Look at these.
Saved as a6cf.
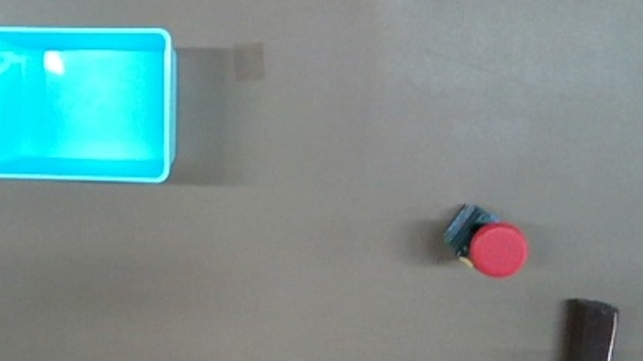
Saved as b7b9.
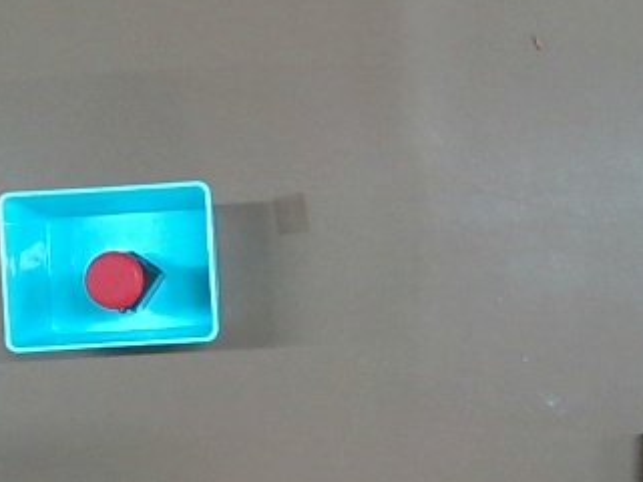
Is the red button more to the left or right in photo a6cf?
Right
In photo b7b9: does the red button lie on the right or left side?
Left
